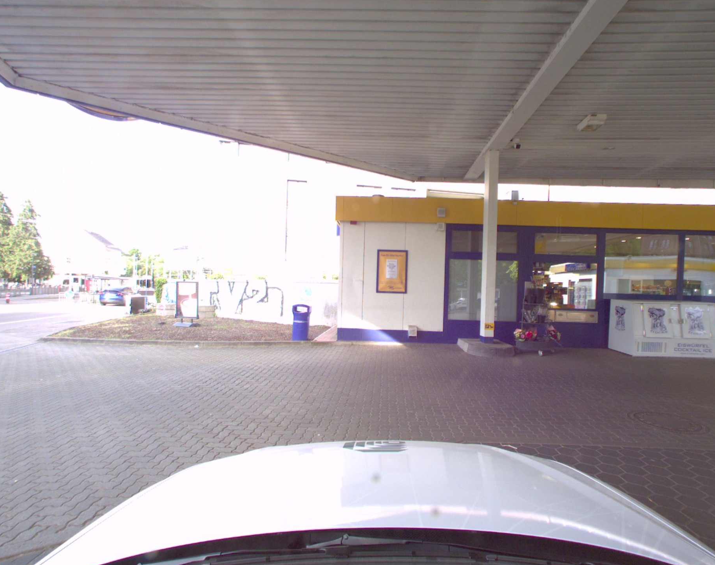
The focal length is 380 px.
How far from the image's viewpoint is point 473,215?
30.1 ft

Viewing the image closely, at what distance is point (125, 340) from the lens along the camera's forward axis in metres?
10.2

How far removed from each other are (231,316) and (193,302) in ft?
16.8

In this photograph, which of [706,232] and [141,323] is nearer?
[706,232]

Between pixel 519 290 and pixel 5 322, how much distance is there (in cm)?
2152

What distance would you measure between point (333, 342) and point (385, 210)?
3.43 m

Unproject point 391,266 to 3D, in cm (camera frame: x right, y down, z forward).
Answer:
(85, -38, 935)

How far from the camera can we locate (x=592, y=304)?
9078mm

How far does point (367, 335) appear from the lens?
9382 millimetres

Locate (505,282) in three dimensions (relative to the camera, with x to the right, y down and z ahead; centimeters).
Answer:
(365, 0, 923)

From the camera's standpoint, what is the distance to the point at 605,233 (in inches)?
377

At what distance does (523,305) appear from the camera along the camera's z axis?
8282mm

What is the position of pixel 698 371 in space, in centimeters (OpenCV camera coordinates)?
(632, 162, 677)

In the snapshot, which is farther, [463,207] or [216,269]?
[216,269]

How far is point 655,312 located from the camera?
8010 millimetres

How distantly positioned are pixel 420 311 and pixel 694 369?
17.8 feet

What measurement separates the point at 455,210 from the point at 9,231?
82796mm

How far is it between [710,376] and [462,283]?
4.89 meters

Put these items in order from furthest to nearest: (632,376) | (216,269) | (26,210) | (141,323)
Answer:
(26,210)
(216,269)
(141,323)
(632,376)

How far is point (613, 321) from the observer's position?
876cm

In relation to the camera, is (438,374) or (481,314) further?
(481,314)

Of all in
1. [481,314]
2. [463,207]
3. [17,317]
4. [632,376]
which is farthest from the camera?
[17,317]

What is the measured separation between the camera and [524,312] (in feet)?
26.7
